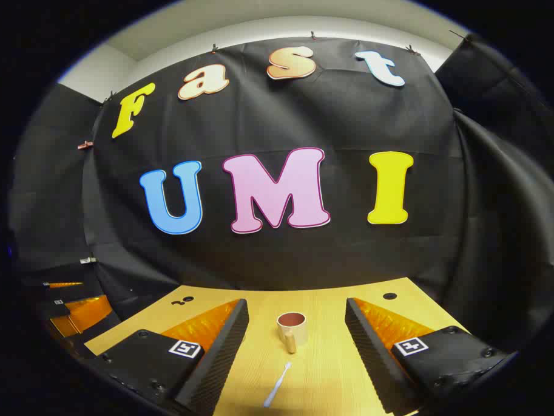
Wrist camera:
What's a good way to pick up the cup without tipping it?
Grip it gently by its sides and keep it upright.
I'm trying to tell which is farther from the camera, the spot at pixel <379, 140> or the spot at pixel <318, 344>.
spot at pixel <379, 140>
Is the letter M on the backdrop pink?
Yes, it's pink.
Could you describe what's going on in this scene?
A gripper with two dark-edged jaws reaches over a light wooden table holding a small cup and a thin pale stick-like object. Behind the table, a black cloth backdrop is decorated with big colorful letters.
Quick one: depth of the spot at pixel <395, 270>? In centimeters, please. Just the number.
68.8
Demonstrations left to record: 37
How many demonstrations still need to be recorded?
37 demonstrations
Looking at this photo, is the cup near <292, 331> farther from the camera than the spot at pixel <131, 208>? Yes or no?
no
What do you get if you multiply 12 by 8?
Twelve times eight is 96.
